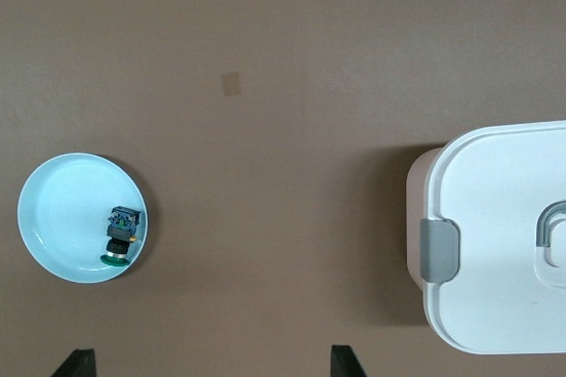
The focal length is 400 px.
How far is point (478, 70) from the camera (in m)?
0.511
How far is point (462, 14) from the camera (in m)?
0.502
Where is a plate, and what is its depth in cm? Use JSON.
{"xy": [68, 199], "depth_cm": 56.6}
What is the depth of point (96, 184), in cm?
56.0
